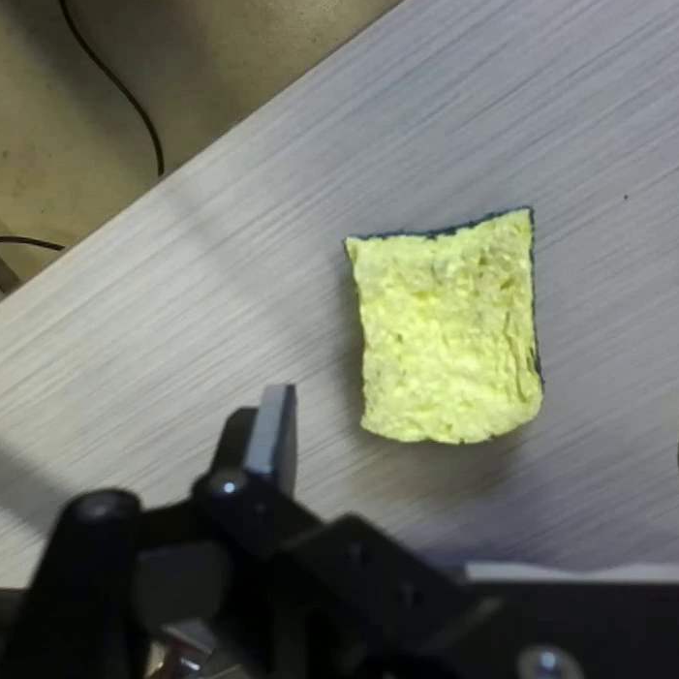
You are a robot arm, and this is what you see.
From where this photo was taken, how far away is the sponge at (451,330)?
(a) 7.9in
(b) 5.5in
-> (a)
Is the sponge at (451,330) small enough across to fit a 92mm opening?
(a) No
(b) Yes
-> (b)
